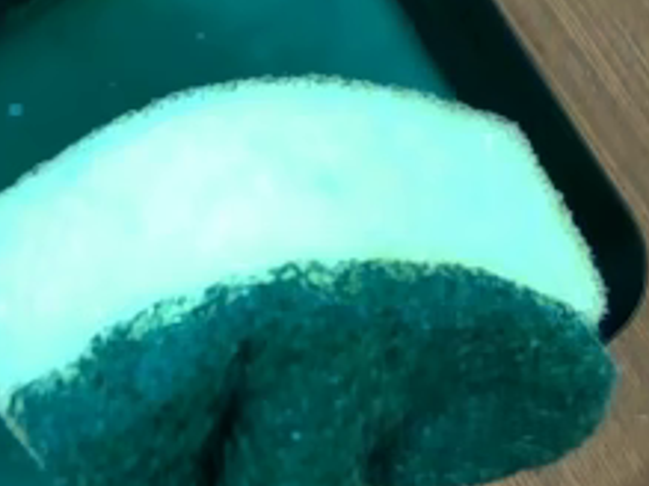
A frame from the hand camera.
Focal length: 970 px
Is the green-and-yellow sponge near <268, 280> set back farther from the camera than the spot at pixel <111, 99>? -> no
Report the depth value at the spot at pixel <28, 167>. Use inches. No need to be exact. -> 11 inches
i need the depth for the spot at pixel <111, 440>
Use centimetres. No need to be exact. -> 6 centimetres
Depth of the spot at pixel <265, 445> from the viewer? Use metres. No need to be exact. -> 0.07 metres
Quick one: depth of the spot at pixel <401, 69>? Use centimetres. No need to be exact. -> 32 centimetres
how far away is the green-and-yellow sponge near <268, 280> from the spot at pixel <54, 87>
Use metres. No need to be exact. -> 0.25 metres
